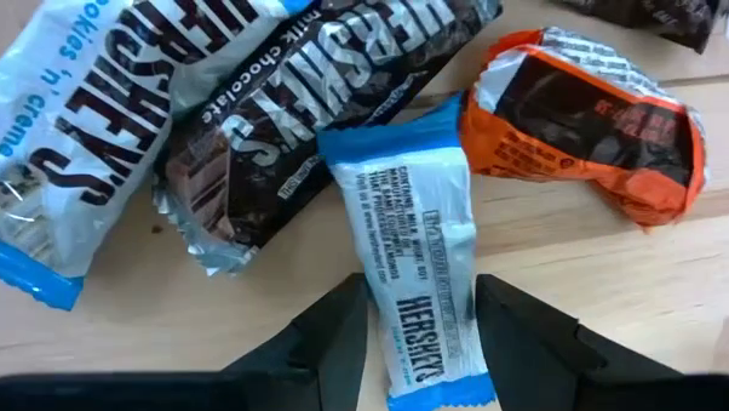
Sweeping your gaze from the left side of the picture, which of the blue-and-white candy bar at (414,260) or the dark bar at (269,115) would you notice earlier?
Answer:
The dark bar
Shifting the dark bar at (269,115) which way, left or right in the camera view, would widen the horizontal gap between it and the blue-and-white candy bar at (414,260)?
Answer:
Left
